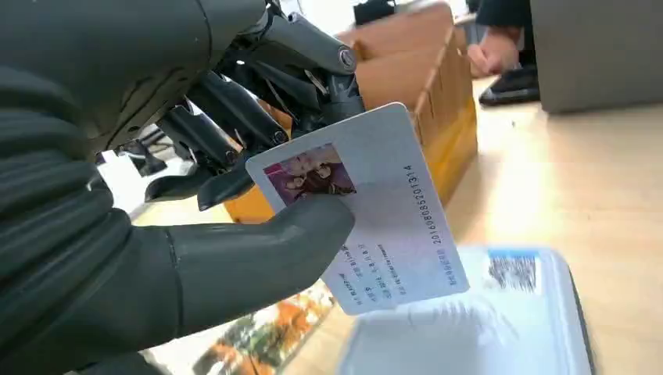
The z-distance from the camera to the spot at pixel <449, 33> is 11.1 in.
